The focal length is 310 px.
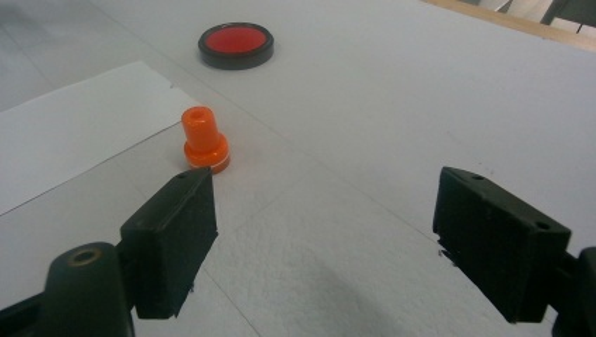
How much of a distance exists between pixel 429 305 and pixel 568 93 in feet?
0.763

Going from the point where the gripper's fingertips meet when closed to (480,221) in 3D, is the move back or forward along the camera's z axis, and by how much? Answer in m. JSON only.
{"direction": "back", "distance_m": 0.034}

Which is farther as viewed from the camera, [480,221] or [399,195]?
[399,195]

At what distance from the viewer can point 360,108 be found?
23.3 cm

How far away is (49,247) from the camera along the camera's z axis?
155 mm

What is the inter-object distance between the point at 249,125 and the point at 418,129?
120 millimetres

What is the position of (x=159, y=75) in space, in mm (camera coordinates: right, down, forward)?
(-119, -80, 262)

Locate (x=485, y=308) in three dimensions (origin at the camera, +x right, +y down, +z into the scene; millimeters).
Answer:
(86, 64, 138)

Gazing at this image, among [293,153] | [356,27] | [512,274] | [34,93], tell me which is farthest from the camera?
[356,27]

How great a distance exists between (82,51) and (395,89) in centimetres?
29.2

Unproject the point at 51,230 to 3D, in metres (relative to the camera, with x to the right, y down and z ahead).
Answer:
(-0.131, 0.034, 0.161)

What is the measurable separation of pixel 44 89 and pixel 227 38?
0.156 meters

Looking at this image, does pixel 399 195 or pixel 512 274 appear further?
pixel 399 195

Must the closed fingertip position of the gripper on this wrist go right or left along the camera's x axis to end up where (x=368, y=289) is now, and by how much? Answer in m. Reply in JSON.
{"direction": "right", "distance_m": 0.025}

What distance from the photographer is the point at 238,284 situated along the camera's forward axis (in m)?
0.144

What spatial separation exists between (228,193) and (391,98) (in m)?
0.148

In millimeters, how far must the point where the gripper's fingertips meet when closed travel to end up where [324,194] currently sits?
68

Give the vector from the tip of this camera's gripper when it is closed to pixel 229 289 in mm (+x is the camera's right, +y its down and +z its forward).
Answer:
(-40, 50, 30)

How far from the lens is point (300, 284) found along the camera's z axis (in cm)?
14.4

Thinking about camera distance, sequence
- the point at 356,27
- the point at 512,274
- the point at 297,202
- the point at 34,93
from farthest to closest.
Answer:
the point at 356,27
the point at 34,93
the point at 297,202
the point at 512,274

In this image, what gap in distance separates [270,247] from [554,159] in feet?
0.638

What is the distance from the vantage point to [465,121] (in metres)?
0.224

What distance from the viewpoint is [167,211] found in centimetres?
7.1

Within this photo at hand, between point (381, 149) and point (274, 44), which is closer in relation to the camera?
point (381, 149)

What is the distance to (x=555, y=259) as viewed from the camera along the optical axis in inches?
2.54

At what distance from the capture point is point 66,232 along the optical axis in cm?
16.1

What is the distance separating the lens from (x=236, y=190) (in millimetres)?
181
